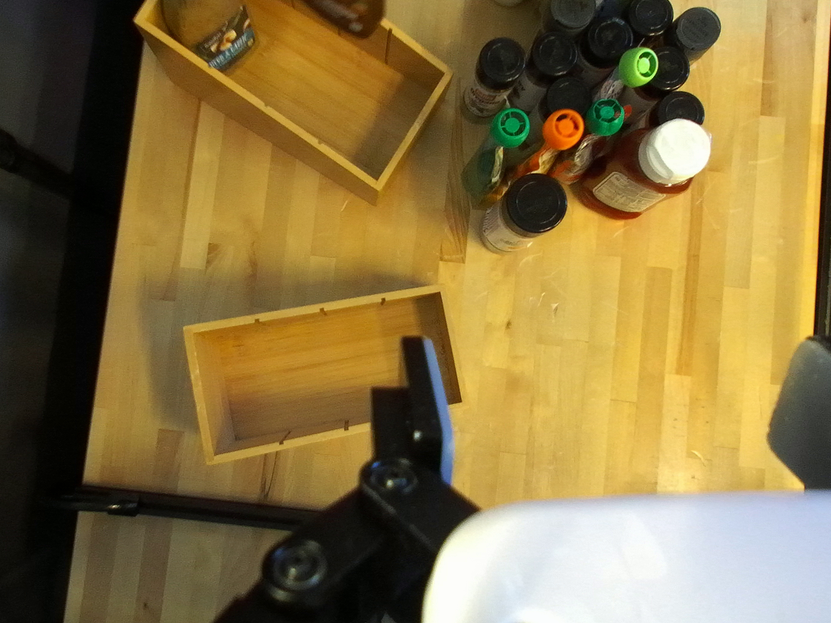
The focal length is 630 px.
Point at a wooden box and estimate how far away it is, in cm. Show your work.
Pixel: (289, 366)
Edge pixels: (194, 395), (451, 351)
Apparent size = sqrt((451 - 194)**2 + (395 - 351)**2) = 261 px
Physical size ~ 26.2 cm
Distance = focal length * physical size / apparent size = 630 * 26.2 / 261 = 63.2 cm
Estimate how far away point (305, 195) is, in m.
0.69
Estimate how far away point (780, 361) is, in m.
0.68
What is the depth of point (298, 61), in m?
0.69
